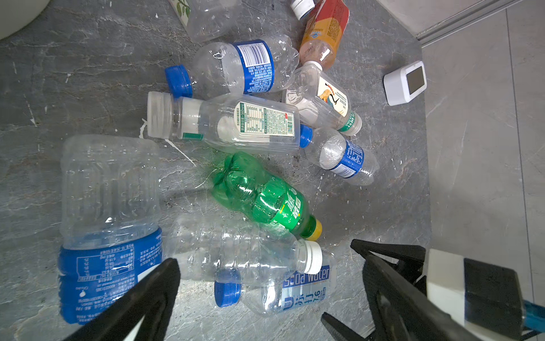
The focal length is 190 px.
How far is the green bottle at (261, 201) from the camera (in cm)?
20.1
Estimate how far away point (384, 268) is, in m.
0.084
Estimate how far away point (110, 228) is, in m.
0.135
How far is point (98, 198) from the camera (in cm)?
13.4
